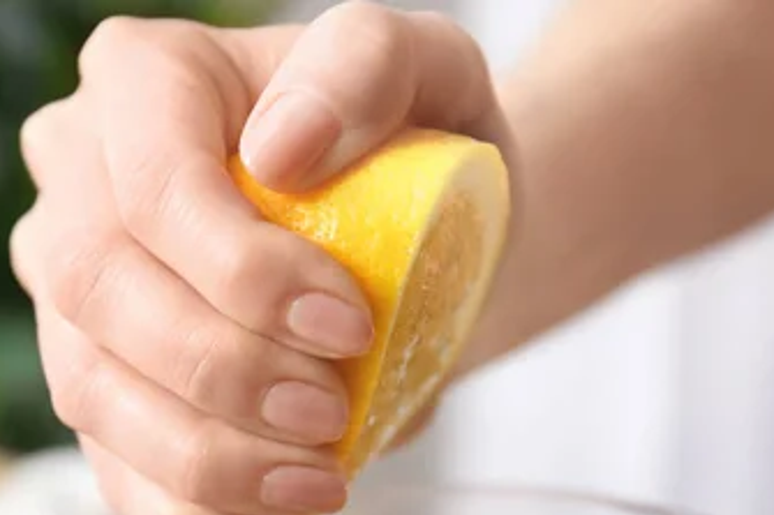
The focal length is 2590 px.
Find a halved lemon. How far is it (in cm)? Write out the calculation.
Pixel: (403, 264)
Edges: (356, 472), (417, 130)
Span in the image = √((417 - 356)² + (472 - 130)²) = 347 px
Actual span ≈ 5.5 cm
Depth = focal length × actual span / span in the image = 2590 × 5.5 / 347 = 41.1 cm
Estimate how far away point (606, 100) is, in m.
0.523
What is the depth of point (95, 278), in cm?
41.8
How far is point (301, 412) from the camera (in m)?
0.401
